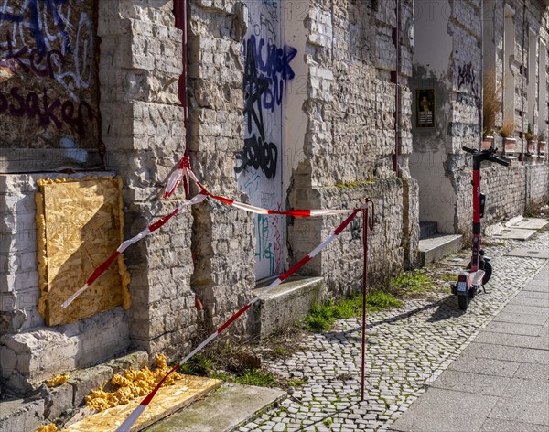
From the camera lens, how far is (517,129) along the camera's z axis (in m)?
18.0

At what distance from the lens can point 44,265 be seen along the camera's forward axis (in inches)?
172

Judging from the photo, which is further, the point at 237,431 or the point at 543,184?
the point at 543,184

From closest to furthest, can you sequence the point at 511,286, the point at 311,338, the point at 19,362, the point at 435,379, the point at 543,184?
the point at 19,362
the point at 435,379
the point at 311,338
the point at 511,286
the point at 543,184

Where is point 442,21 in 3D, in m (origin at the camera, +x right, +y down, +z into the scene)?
(2.86, -3.32, 12.17)

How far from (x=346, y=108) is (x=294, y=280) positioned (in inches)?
87.2

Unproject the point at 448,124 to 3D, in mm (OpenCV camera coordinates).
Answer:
(3010, -1572, 12328)

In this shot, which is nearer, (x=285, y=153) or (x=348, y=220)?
(x=348, y=220)

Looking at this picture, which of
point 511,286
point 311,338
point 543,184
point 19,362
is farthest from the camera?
point 543,184

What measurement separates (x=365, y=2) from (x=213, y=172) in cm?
406

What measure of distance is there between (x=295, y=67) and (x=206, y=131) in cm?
216

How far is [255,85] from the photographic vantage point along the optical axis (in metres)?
7.00

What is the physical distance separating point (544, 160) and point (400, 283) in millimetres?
14770

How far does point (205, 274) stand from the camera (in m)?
5.65

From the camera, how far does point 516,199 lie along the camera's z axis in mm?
17344

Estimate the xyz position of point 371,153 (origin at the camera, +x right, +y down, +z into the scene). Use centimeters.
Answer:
(121, -79, 895)

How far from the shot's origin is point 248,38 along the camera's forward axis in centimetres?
684

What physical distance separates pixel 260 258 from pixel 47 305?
10.0 ft

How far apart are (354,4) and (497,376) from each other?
485 centimetres

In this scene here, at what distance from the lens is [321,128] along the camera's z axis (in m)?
7.64

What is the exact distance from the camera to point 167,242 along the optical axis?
519cm

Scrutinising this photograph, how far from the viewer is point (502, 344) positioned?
632 cm
